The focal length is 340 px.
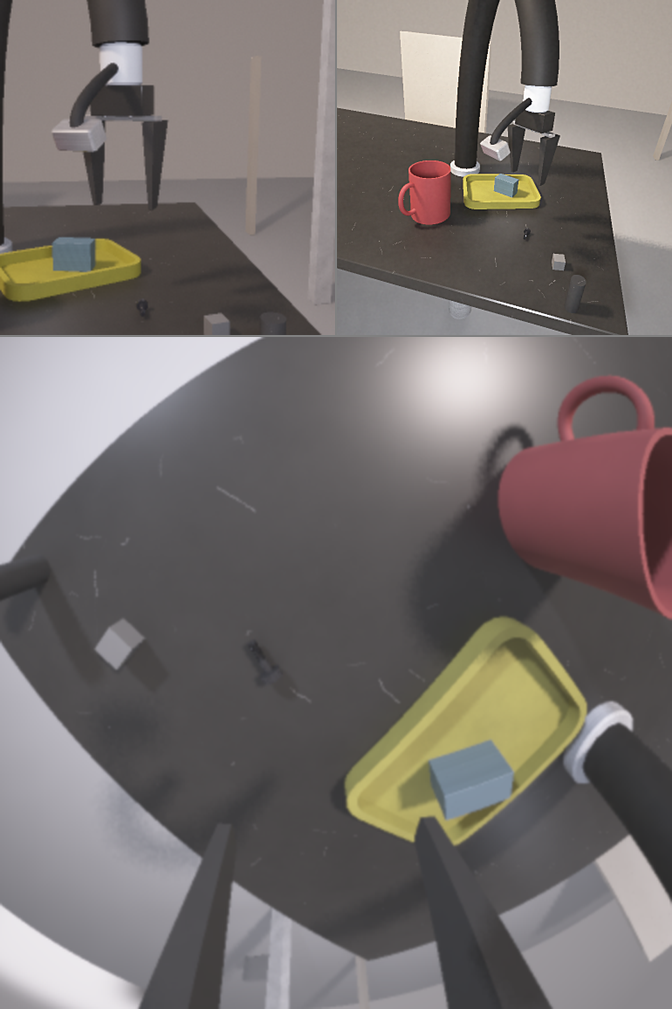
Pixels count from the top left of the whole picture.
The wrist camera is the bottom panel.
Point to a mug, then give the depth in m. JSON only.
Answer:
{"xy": [600, 508], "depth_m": 0.108}

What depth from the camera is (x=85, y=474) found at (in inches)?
6.05

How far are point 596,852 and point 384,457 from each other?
2.113 ft

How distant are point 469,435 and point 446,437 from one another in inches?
0.67

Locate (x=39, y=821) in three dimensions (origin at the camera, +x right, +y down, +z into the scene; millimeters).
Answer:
(-1441, 754, 1129)

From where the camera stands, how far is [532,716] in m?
0.262

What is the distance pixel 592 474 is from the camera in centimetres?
10.7

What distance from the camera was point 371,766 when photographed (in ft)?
0.814

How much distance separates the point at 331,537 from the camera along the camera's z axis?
19.3 centimetres

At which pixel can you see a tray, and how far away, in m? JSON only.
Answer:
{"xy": [480, 714], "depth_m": 0.254}

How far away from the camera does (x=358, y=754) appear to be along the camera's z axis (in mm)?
262

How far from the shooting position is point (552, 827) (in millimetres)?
347

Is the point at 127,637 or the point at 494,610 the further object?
the point at 494,610

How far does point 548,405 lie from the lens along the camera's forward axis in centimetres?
16.0

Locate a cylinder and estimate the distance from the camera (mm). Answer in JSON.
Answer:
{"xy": [10, 579], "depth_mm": 135}

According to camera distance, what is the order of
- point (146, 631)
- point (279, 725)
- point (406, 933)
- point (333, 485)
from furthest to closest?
point (406, 933) > point (279, 725) > point (146, 631) > point (333, 485)

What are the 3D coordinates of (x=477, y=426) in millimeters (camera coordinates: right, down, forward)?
(96, -155, 168)

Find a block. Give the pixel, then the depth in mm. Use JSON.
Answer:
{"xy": [469, 779], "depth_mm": 236}

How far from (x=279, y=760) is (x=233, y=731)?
0.144 ft

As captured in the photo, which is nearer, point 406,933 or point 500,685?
point 500,685

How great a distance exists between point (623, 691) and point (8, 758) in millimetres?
1874
